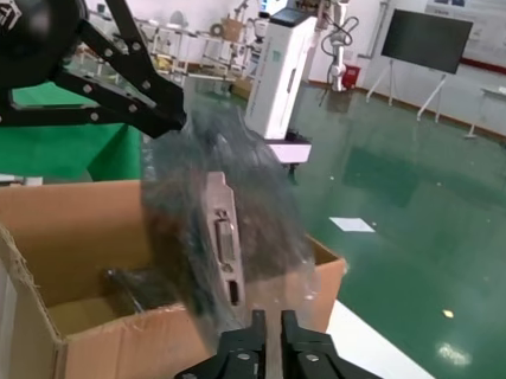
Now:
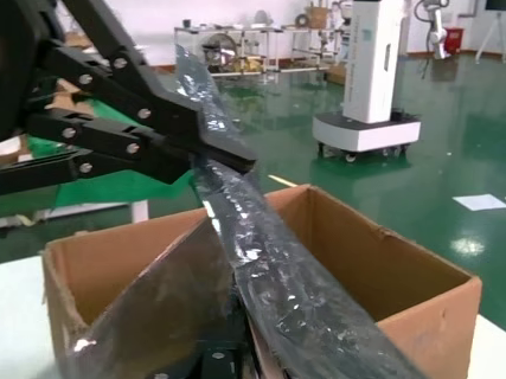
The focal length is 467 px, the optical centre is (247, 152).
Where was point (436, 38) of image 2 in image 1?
[336, 72]
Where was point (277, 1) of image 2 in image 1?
[196, 6]
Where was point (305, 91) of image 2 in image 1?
[208, 99]
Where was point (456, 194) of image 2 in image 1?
[333, 215]
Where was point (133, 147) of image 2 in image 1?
[133, 107]
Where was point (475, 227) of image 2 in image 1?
[344, 247]
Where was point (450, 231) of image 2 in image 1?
hidden
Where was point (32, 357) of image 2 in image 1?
out of view
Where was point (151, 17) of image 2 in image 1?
out of view
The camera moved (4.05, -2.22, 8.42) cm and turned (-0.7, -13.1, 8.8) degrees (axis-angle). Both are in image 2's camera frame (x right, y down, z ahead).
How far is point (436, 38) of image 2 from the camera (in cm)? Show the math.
Same point in image 1: (336, 72)
Lens distortion: small
Corrected for the turn = (336, 72) rotated by (0.7, 13.1, -8.8) degrees = (438, 38)
Disparity in x = 438 - 436 = 2 px, too small to triangulate
Depth by eye ≈ 309.6 cm
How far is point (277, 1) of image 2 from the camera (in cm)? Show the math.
Same point in image 1: (196, 6)
Lens distortion: small
Corrected for the turn = (196, 6) rotated by (0.7, 13.1, -8.8) degrees = (281, 2)
Disparity in x = 281 - 277 = 4 px, too small to triangulate
Depth by eye ≈ 704.5 cm
